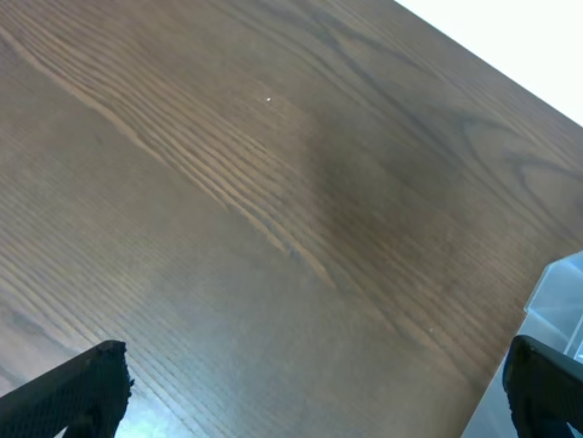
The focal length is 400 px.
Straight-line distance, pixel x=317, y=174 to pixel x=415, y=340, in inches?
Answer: 7.8 inches
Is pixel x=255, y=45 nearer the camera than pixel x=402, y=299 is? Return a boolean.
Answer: false
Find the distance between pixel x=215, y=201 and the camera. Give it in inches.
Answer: 16.2 inches
